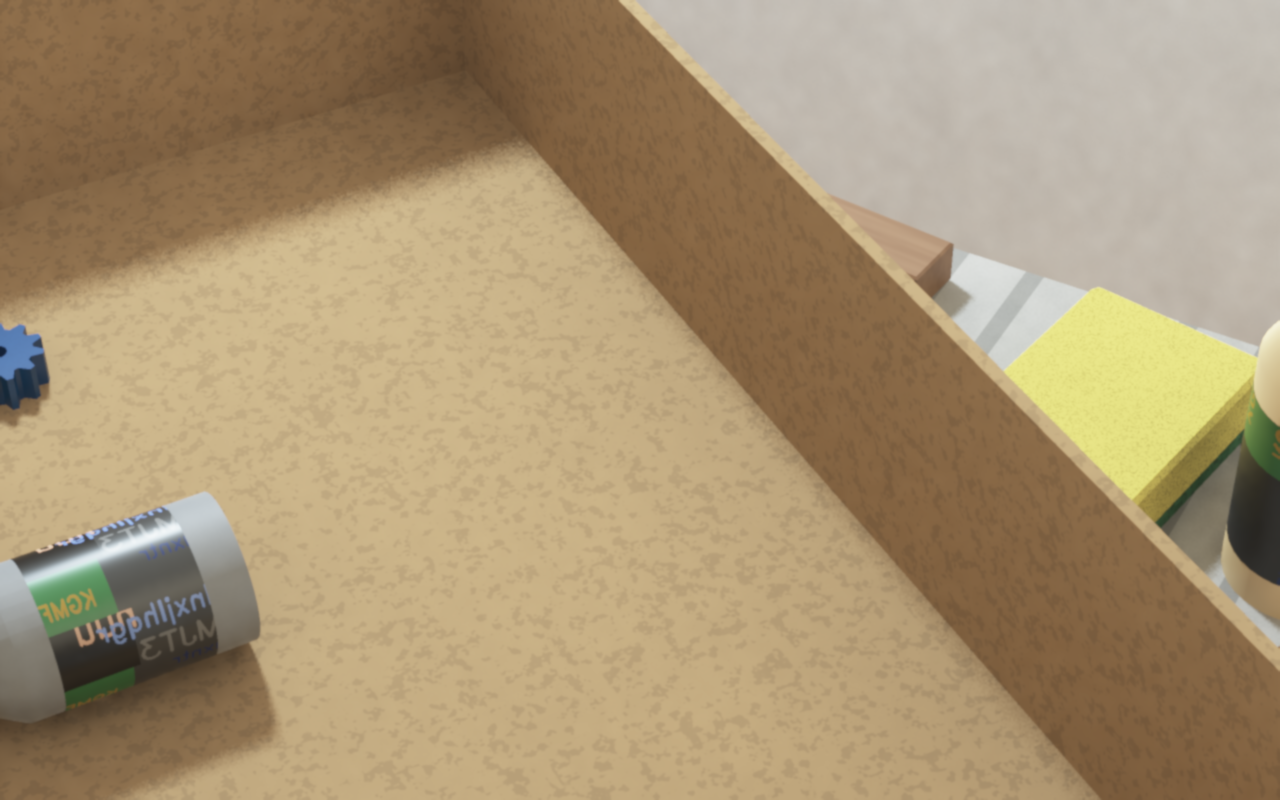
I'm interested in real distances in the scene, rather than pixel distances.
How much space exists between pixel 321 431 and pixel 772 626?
0.191 meters

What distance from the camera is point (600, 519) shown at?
3.094ft

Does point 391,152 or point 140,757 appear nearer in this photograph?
point 140,757

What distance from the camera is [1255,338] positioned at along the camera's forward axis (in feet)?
4.564

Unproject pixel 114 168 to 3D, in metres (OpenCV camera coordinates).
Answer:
(-0.218, -0.096, 1.100)

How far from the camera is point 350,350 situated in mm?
1015

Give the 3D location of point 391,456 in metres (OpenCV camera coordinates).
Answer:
(-0.091, 0.021, 0.969)

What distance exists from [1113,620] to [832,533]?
0.157 meters

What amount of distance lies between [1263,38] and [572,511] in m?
0.519

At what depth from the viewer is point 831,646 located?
0.895 m

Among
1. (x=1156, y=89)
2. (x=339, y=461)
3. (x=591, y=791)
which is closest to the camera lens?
(x=591, y=791)

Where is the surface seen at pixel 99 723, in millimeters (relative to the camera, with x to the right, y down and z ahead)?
(-177, 106, 872)

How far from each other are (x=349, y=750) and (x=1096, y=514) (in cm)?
25.4

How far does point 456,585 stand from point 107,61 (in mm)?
292

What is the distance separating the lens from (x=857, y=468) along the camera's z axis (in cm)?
92.8

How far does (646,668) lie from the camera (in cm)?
88.8

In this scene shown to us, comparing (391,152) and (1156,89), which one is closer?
(391,152)

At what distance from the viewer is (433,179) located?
1098mm

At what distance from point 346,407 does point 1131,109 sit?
545 millimetres

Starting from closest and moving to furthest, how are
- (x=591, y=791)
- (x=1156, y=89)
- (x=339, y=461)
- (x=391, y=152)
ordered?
(x=591, y=791)
(x=339, y=461)
(x=391, y=152)
(x=1156, y=89)

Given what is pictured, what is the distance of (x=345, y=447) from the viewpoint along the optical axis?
97.3cm

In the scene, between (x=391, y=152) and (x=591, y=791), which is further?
(x=391, y=152)

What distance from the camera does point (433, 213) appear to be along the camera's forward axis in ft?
3.544
